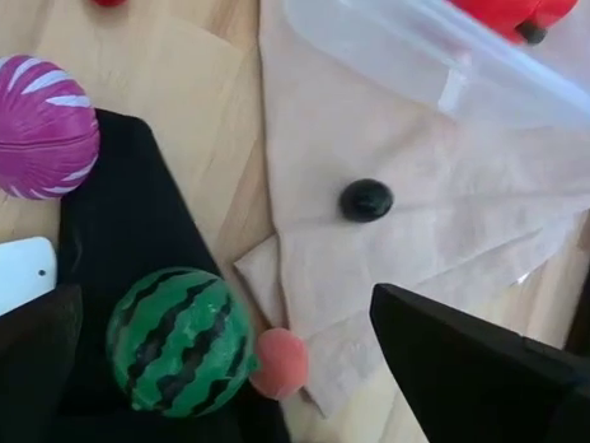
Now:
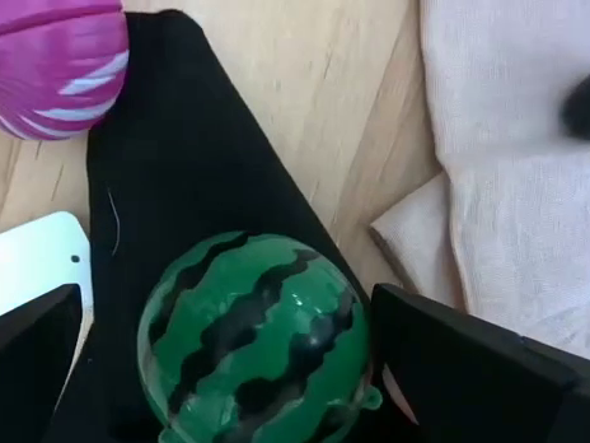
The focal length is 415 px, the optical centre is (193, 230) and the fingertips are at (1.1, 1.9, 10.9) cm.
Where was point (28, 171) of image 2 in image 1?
out of view
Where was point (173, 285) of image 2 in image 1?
[134, 300]
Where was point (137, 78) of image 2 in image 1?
[103, 163]
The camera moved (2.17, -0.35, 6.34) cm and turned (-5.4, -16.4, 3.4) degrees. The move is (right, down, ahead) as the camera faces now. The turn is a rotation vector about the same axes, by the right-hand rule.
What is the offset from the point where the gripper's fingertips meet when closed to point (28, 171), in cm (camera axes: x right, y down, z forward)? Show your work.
Same point in image 1: out of view, so can't triangulate
Depth by eye ≈ 13.9 cm
Right of the camera = (x − centre x) × depth ÷ focal length = (28 − 193) × 13.9 ÷ 415 = -5.5 cm
Down from the camera = (y − centre y) × depth ÷ focal length = (171 − 230) × 13.9 ÷ 415 = -2.0 cm
From the fingertips = (right, down, depth) − fingertips = (-5.5, -2.0, 13.9) − (1.1, 1.9, 10.9) = (-6.6, -3.9, 3.0) cm
Between the fingers? no
